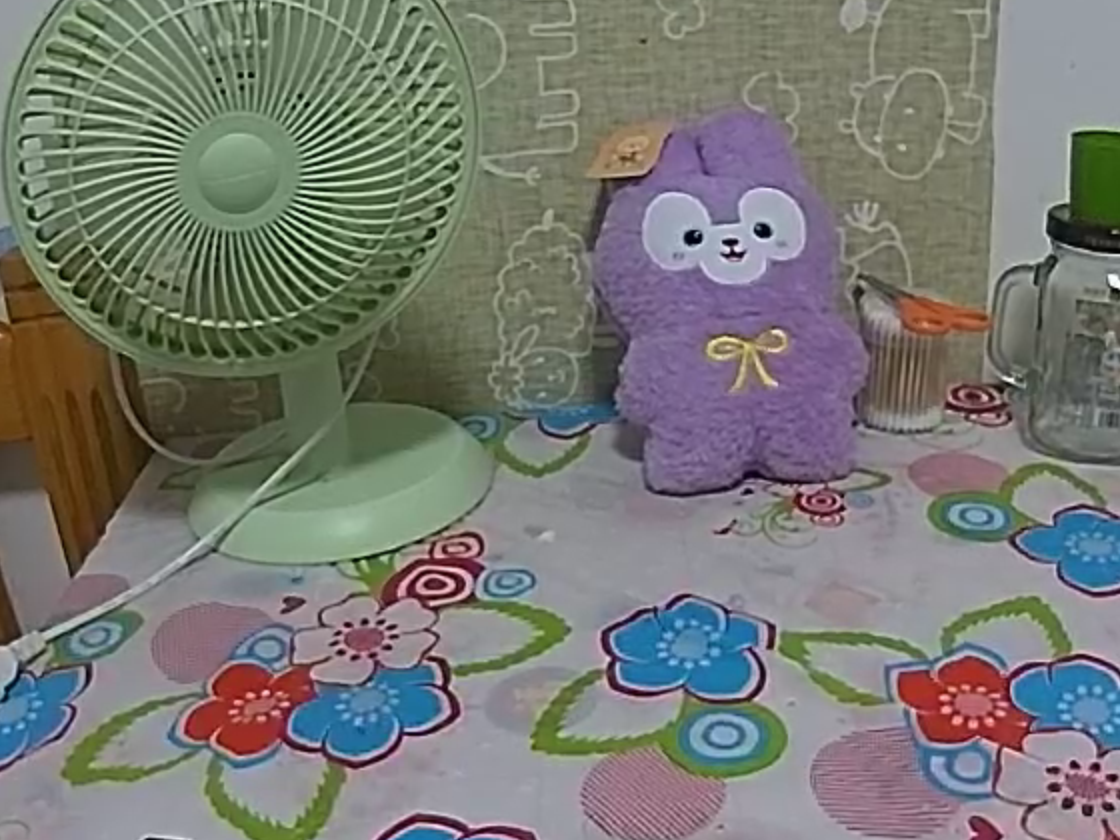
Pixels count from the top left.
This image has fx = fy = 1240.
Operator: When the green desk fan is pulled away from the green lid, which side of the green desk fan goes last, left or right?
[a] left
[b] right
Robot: [b] right
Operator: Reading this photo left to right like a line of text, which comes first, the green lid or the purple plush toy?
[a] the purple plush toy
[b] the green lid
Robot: [a] the purple plush toy
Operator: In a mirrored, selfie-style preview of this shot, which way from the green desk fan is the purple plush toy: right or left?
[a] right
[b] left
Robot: [b] left
